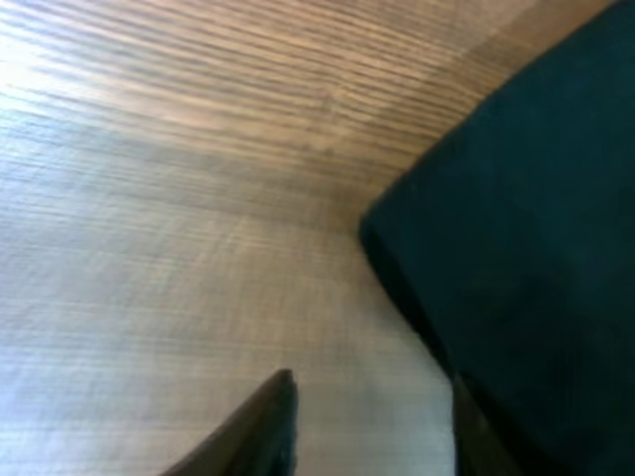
<question>Camera view: the dark cloth at [581, 238] left or right of the gripper? Tell me briefly.</question>
<answer>Should be right.</answer>
